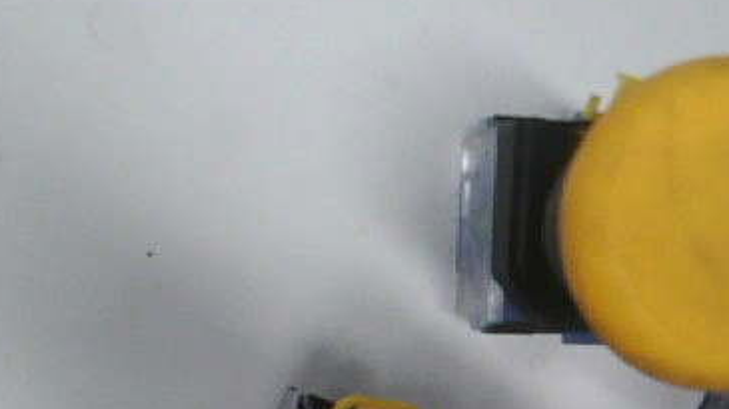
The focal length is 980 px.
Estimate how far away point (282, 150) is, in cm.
17.3
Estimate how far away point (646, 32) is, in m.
0.184
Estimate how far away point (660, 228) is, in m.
0.107
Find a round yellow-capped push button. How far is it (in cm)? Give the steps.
Pixel: (726, 200)
Opposite edges: (722, 56), (722, 390)
Size in pixels = 390 − 56 = 334 px
Real size ≈ 3.7 cm
Distance = focal length × real size ÷ size in pixels = 980 × 3.7 ÷ 334 = 10.9 cm
